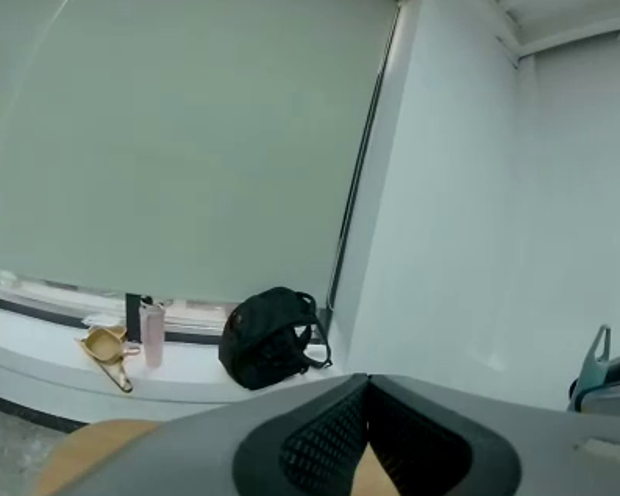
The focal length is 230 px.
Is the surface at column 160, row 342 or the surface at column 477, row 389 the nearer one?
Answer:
surface at column 160, row 342
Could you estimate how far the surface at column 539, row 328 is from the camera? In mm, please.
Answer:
923
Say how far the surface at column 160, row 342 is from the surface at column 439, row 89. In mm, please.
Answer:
1676
